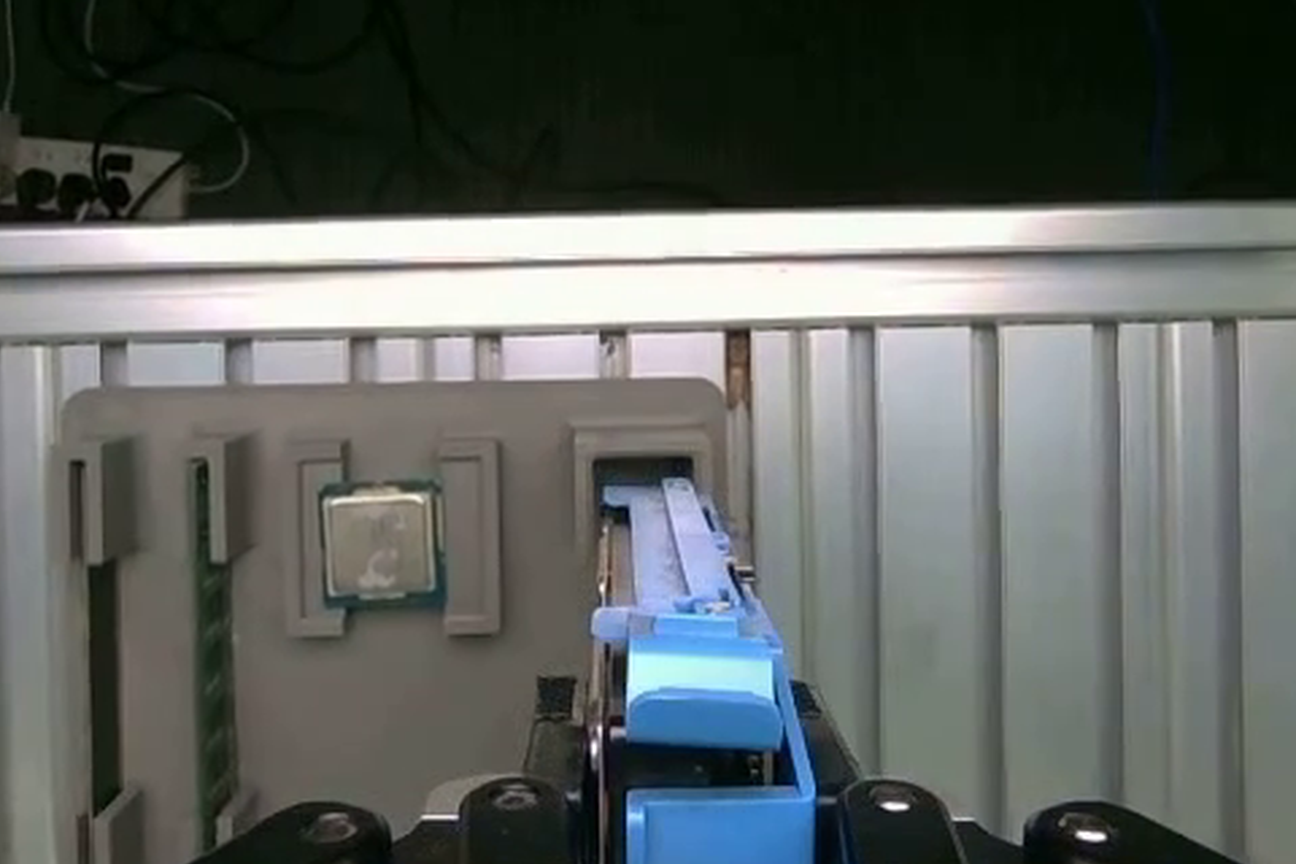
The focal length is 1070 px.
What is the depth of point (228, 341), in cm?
34.1
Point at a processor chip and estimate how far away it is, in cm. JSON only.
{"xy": [376, 546], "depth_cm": 32.0}
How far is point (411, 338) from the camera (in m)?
0.341
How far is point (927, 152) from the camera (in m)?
1.190
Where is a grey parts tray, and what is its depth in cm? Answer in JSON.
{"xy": [298, 427], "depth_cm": 33.0}
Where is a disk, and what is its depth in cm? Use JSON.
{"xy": [697, 714], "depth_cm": 12.9}
